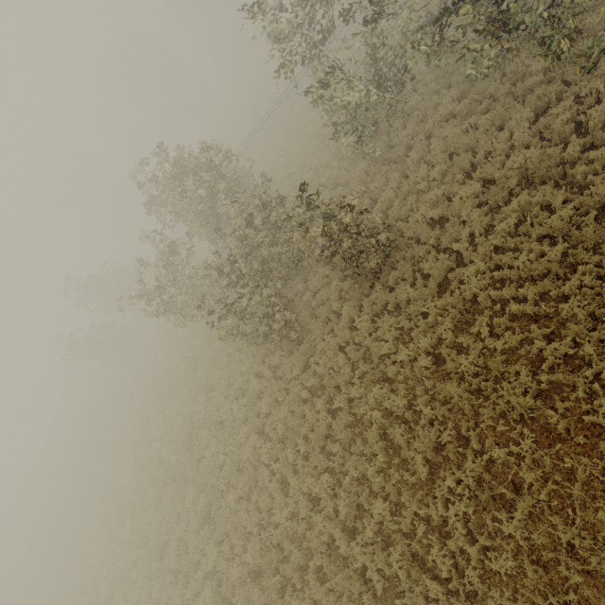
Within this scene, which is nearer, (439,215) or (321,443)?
(321,443)

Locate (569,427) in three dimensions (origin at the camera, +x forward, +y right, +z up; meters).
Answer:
(6.04, 5.33, -2.50)

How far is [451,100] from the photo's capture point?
1224 centimetres

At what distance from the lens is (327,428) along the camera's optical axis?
9844mm

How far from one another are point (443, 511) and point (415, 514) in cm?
85

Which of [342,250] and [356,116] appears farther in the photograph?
[356,116]

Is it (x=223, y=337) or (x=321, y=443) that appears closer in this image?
(x=321, y=443)

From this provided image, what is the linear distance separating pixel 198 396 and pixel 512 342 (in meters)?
14.8

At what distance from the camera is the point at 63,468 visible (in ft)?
89.7

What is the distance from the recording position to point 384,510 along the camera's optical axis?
24.8 ft

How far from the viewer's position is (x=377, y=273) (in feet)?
33.6

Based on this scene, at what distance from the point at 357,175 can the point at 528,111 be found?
272 inches

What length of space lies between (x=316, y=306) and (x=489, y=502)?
28.0ft

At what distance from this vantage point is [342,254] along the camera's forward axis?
9.54 metres

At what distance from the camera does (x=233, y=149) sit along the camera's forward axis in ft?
114

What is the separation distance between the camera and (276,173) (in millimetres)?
22062

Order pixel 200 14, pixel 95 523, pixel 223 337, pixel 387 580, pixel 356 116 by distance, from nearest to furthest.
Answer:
pixel 387 580
pixel 223 337
pixel 356 116
pixel 95 523
pixel 200 14

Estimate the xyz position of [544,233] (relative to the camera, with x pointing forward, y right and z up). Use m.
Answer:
(7.58, 6.08, 1.72)

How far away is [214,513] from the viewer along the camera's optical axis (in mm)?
11883

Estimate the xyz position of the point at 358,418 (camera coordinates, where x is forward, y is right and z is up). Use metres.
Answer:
(9.20, 1.71, -3.52)

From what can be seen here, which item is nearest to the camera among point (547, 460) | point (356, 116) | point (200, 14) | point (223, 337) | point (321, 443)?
point (547, 460)

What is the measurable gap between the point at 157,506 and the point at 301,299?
1211cm
